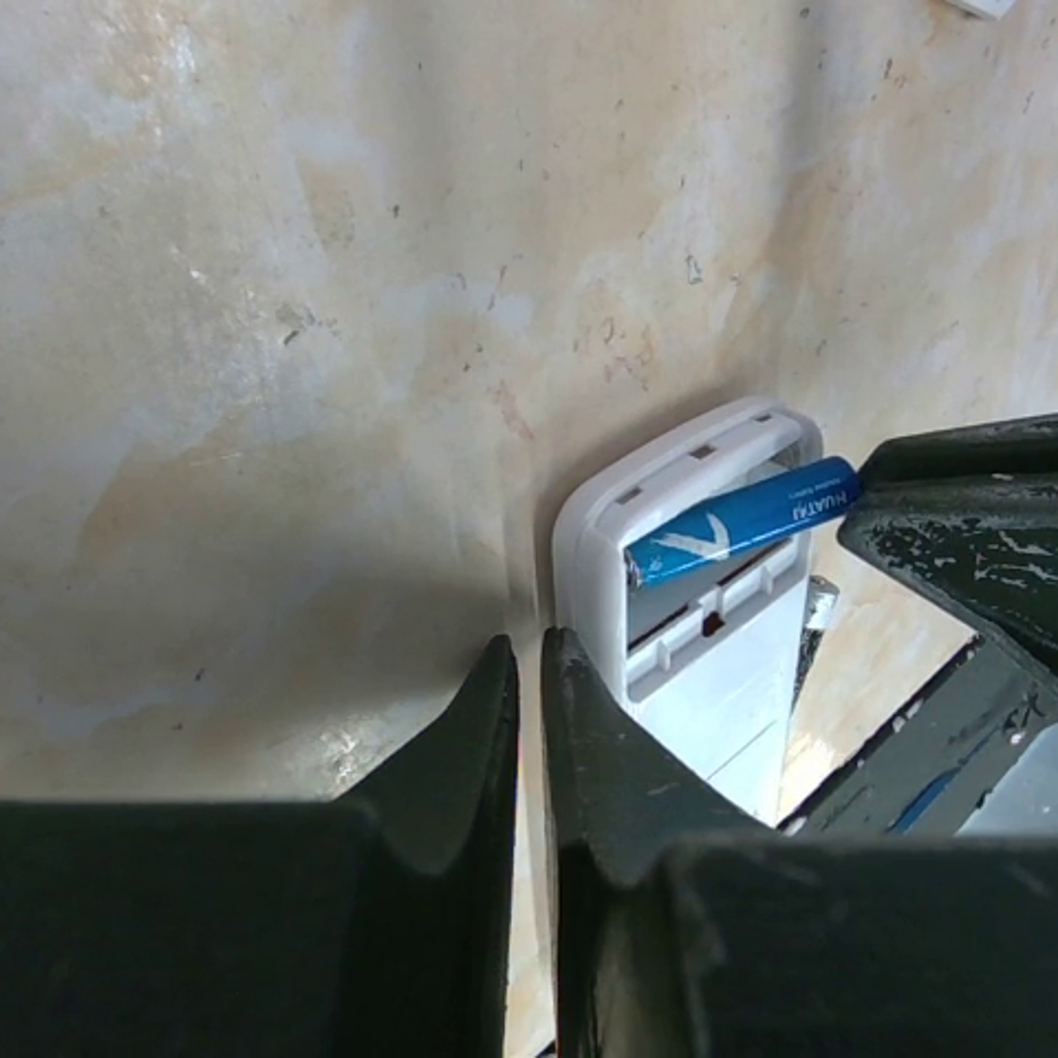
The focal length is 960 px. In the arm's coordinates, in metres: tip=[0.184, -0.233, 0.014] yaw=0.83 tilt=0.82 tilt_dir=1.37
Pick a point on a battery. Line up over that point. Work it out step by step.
Battery: pixel (739, 523)
Spot straight below the gripper: (513, 639)
Error right in the picture ≈ 0.032 m
Error up in the picture ≈ 0.017 m
Picture right, in the arm's axes = (cos(yaw), sin(yaw)) = (cos(0.83), sin(0.83)) = (0.675, 0.738)
Picture up, in the arm's axes = (-sin(yaw), cos(yaw)) = (-0.738, 0.675)
Move = error right × picture right + error up × picture up = 0.032 × (0.675, 0.738) + 0.017 × (-0.738, 0.675) = (0.009, 0.035) m
Target = tip + move = (0.184, -0.233) + (0.009, 0.035) = (0.193, -0.198) m
Distance to move = √(0.009² + 0.035²) = 0.036 m
Already lined up (within 0.02 m)? 0.036 ≥ 0.02, so no
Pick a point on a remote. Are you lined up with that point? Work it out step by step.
Remote: pixel (686, 642)
Spot straight below the gripper: (513, 639)
Error right in the picture ≈ 0.027 m
Error up in the picture ≈ -0.006 m
Picture right, in the arm's axes = (cos(yaw), sin(yaw)) = (cos(0.83), sin(0.83)) = (0.675, 0.738)
Picture up, in the arm's axes = (-sin(yaw), cos(yaw)) = (-0.738, 0.675)
Move = error right × picture right + error up × picture up = 0.027 × (0.675, 0.738) + (-0.006) × (-0.738, 0.675) = (0.023, 0.016) m
Target = tip + move = (0.184, -0.233) + (0.023, 0.016) = (0.207, -0.217) m
Distance to move = √(0.023² + 0.016²) = 0.028 m
Lined up (within 0.02 m)? 0.028 ≥ 0.02, so no
